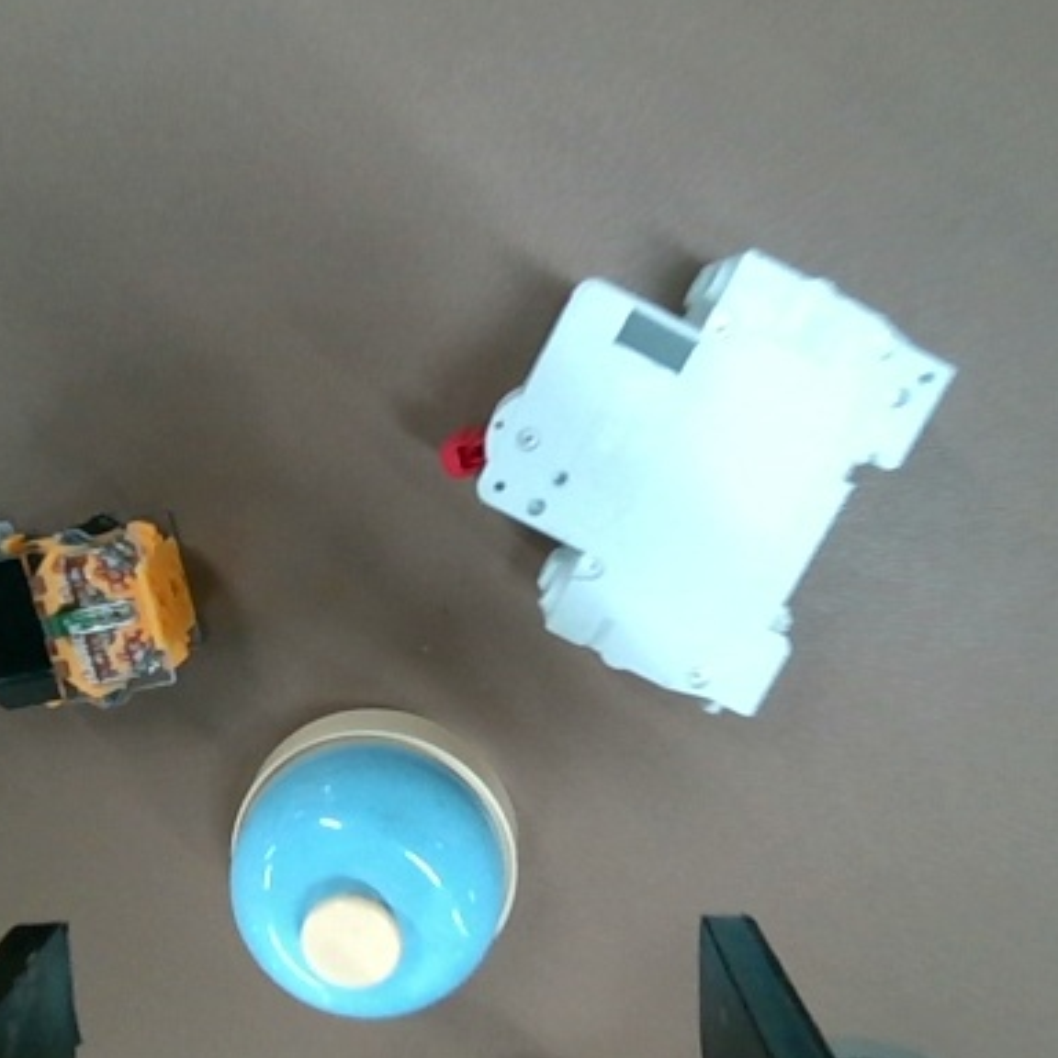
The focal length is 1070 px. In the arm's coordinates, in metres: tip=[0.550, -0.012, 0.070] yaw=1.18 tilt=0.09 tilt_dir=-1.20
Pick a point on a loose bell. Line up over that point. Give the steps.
Loose bell: pixel (376, 863)
Spot straight below the gripper: (416, 800)
Offset right in the image: about -0.007 m
Offset up in the image: about -0.009 m
Image right, in the arm's axes = (cos(yaw), sin(yaw)) = (cos(1.18), sin(1.18)) = (0.381, 0.925)
Image up, in the arm's axes = (-sin(yaw), cos(yaw)) = (-0.925, 0.381)
Move = offset right * image right + offset up * image up = -0.007 * (0.381, 0.925) + (-0.009) * (-0.925, 0.381) = (0.006, -0.010) m
Target = tip + move = (0.550, -0.012) + (0.006, -0.010) = (0.556, -0.022) m
Length of the move = sqrt(0.006^2 + (-0.010)^2) = 0.012 m
Lined up before the move (within 0.02 m)? 0.012 < 0.02, so yes
